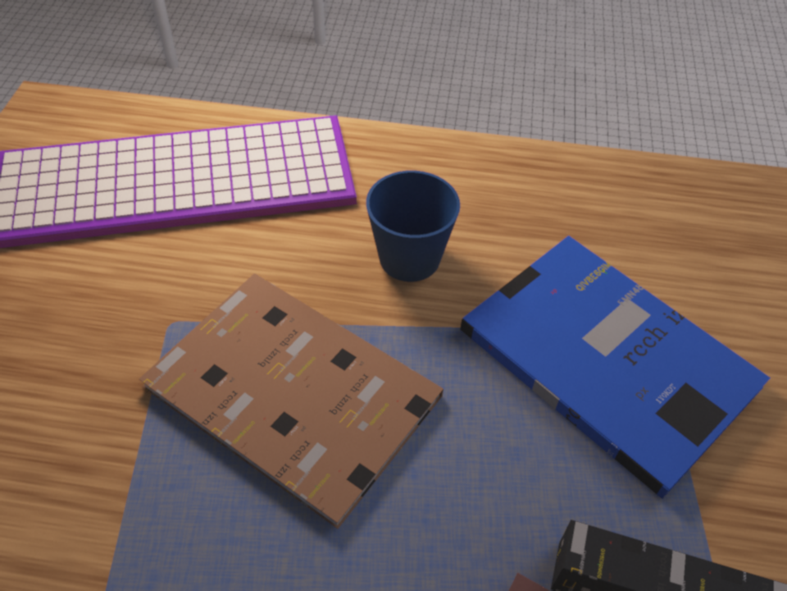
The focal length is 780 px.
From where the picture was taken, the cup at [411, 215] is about 0.749 m away.
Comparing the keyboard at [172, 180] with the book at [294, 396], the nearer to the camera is the book.
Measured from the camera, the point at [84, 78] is 1.910 m away.
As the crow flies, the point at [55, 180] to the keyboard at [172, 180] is 0.116 m.
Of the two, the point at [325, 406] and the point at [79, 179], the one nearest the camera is the point at [325, 406].
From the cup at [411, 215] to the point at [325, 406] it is 0.216 m.
